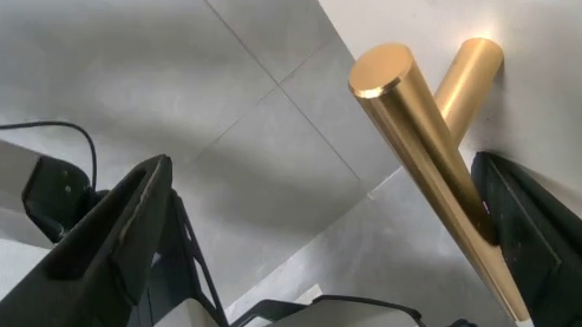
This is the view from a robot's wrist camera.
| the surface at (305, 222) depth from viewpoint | 0.90 metres |
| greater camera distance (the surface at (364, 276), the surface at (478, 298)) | The surface at (364, 276) |
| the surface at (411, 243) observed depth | 0.81 metres |
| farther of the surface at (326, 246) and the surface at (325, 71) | The surface at (326, 246) |
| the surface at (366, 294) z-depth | 0.81 metres |
